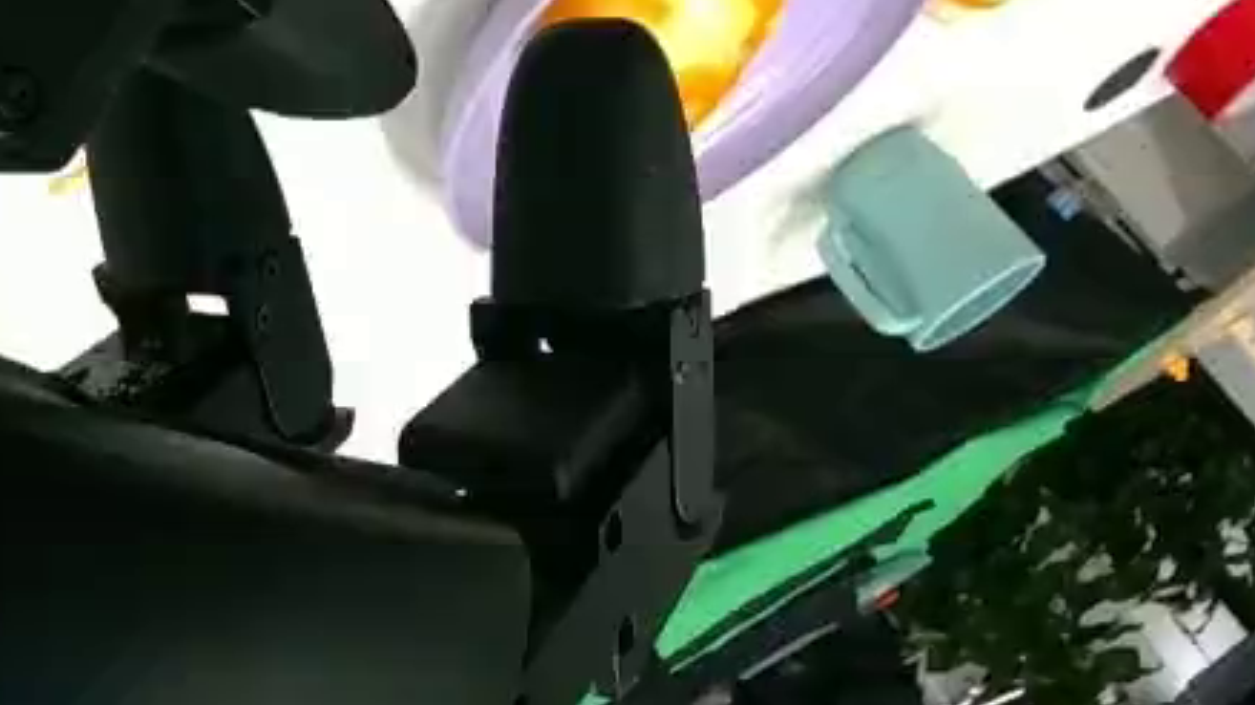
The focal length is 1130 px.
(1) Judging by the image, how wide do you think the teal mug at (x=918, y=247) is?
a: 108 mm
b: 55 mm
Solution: a
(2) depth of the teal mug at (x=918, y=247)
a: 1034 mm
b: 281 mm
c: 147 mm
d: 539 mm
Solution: d
